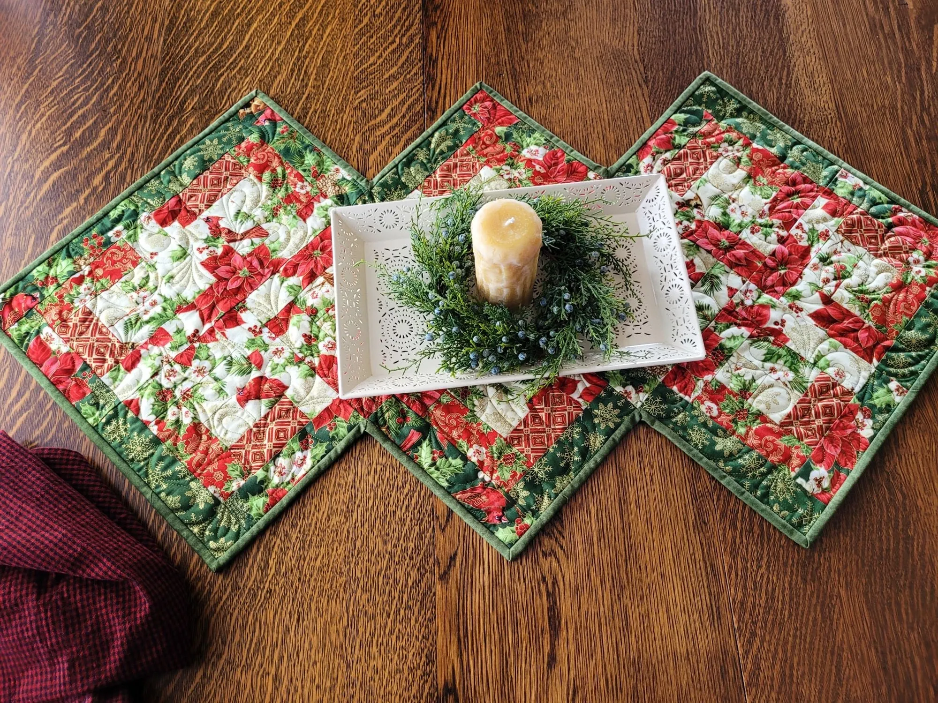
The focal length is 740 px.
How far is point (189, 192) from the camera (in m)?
0.918
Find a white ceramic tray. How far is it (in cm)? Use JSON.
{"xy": [403, 326], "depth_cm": 81.4}
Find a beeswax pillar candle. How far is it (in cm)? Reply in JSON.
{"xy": [505, 251], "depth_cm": 68.2}
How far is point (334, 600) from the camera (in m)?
0.775
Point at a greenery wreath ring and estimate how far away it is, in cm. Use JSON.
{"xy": [529, 327], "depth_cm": 74.3}
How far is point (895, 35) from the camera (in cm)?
97.2
